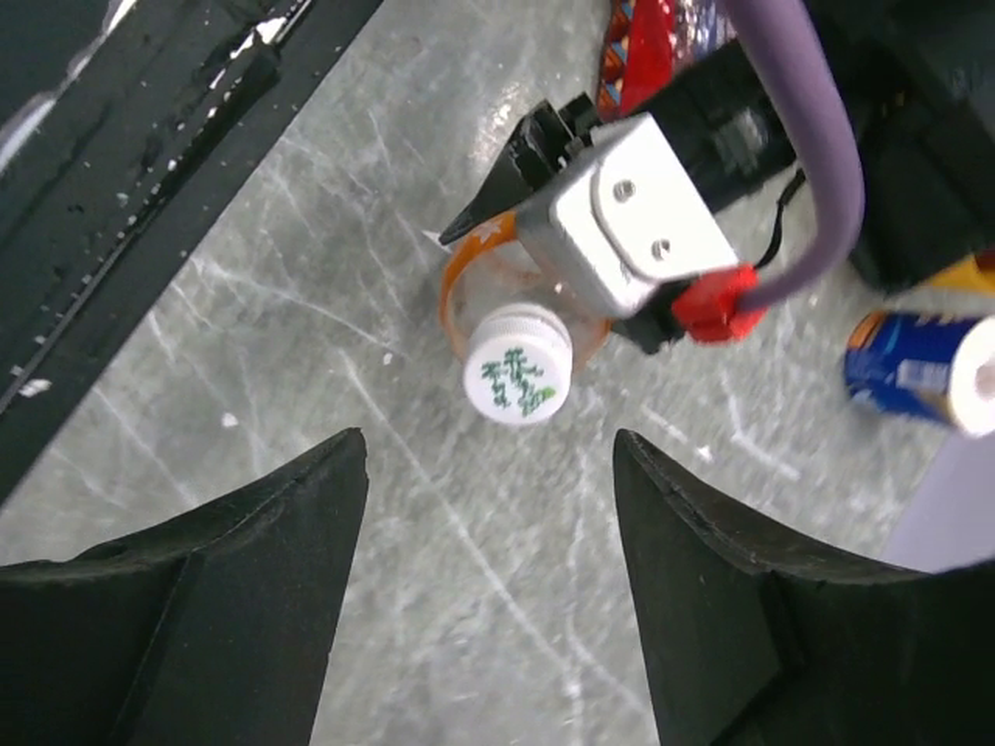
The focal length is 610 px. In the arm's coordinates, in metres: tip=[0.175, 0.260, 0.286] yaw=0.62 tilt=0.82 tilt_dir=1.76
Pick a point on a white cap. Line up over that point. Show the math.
White cap: pixel (520, 350)
Spot straight below the gripper: (333, 339)
Offset right in the picture ~ 0.013 m
Offset up in the picture ~ 0.022 m
Picture right, in the arm's axes = (cos(yaw), sin(yaw)) = (cos(0.62), sin(0.62)) = (0.814, 0.581)
Picture up, in the arm's axes = (-sin(yaw), cos(yaw)) = (-0.581, 0.814)
Move = offset right * picture right + offset up * picture up = 0.013 * (0.814, 0.581) + 0.022 * (-0.581, 0.814) = (-0.002, 0.025) m
Target = tip + move = (0.175, 0.260) + (-0.002, 0.025) = (0.173, 0.285) m
Length of the move = sqrt((-0.002)**2 + 0.025**2) = 0.025 m
Lined up already (within 0.02 m)? 0.025 >= 0.02, so no
